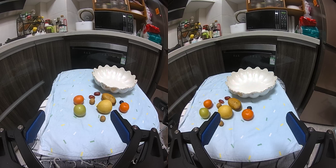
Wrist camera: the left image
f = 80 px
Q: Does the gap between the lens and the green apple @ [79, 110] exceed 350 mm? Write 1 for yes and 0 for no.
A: 0
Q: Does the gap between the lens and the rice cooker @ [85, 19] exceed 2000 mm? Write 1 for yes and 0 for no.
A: 0
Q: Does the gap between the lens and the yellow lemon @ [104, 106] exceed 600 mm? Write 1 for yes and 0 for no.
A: 0
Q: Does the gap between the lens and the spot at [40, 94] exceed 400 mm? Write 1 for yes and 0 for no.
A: 1
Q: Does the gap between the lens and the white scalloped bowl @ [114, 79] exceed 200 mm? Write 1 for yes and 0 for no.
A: 1
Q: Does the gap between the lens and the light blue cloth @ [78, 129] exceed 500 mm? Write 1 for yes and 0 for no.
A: 0
